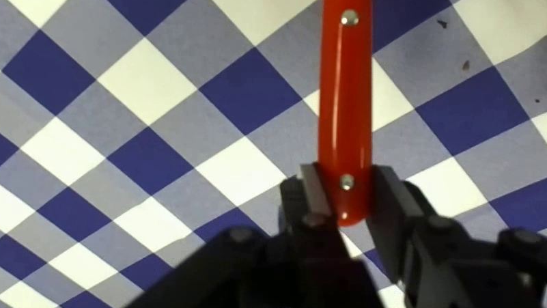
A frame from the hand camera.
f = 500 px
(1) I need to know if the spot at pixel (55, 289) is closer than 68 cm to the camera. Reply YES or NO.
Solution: YES
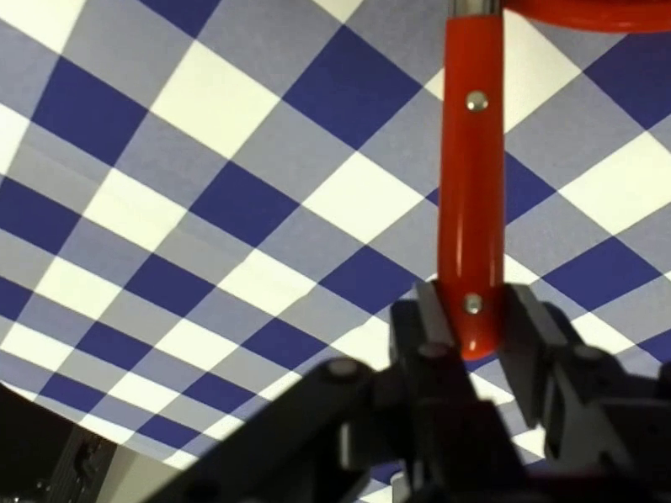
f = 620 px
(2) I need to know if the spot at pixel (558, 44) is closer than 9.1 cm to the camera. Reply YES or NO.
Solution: NO
